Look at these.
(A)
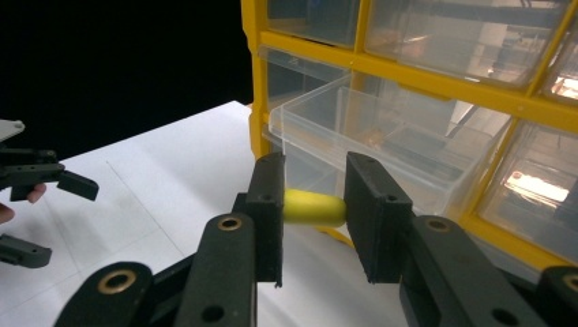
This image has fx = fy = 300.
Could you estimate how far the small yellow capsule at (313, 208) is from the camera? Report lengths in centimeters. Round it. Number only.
9
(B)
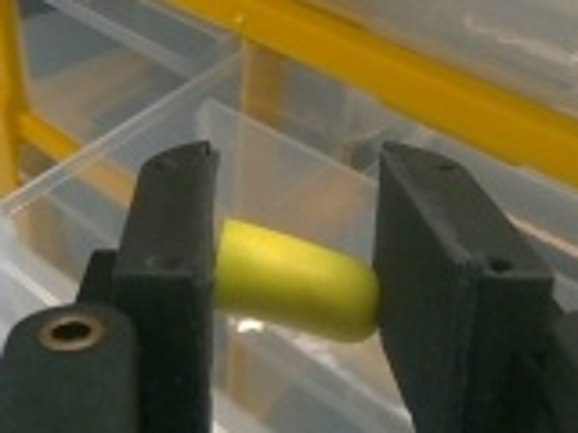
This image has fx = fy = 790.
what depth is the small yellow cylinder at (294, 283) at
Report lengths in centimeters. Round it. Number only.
10
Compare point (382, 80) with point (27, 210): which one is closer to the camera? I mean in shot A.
point (382, 80)
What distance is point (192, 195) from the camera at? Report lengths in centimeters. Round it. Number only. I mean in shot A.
42
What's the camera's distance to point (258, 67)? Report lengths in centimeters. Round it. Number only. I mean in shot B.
21
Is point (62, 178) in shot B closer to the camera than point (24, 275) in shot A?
yep
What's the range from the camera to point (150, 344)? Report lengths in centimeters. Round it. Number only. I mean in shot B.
8
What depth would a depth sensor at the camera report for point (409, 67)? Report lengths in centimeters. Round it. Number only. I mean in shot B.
18
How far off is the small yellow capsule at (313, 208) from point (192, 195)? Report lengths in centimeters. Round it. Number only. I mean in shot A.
37
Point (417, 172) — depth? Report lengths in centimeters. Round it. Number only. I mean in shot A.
14
